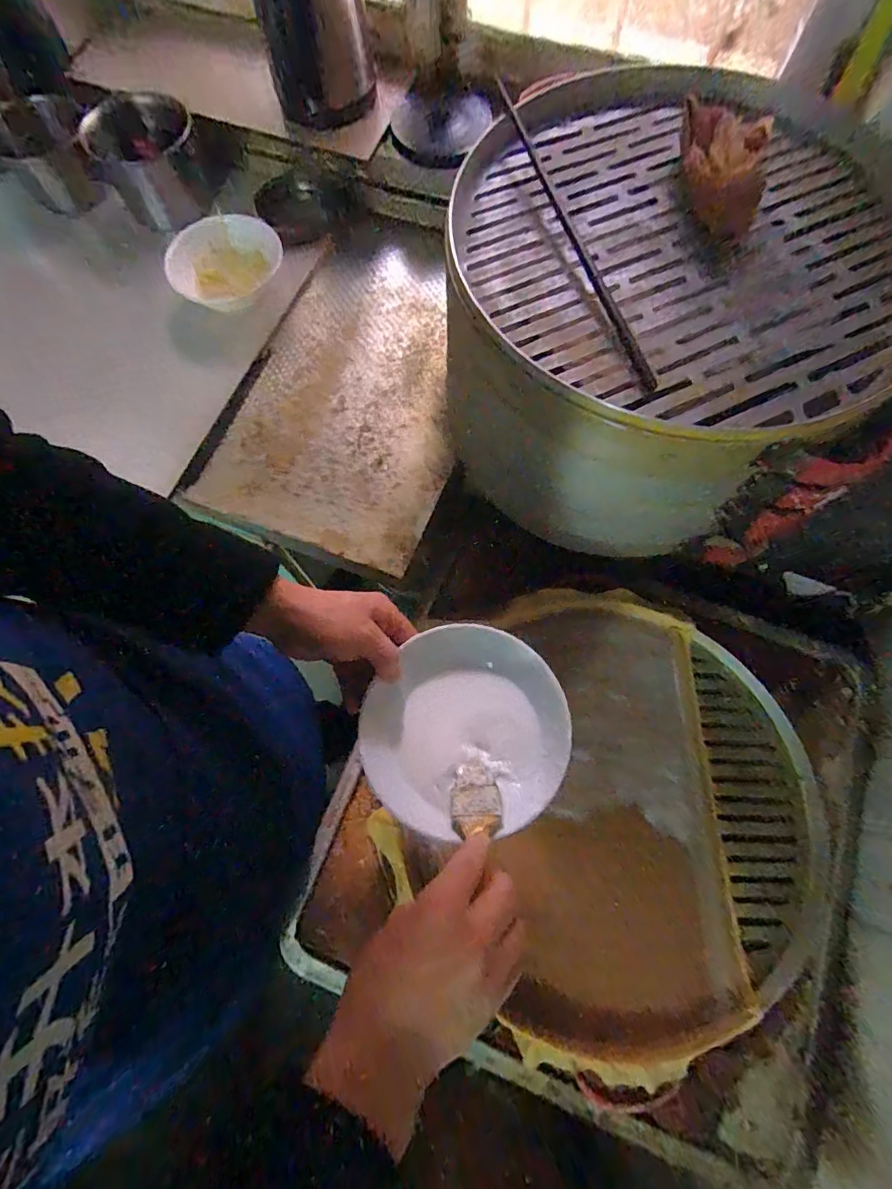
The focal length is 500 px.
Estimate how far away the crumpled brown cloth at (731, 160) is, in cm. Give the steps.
Opposite edges: (730, 108), (712, 237)
Actual span ≈ 13.0 cm
Span in pixels = √((730 − 712)² + (237 − 108)²) = 130 px
Distance from the camera = focal length × actual span / span in pixels = 500 × 13.0 / 130 = 50.0 cm
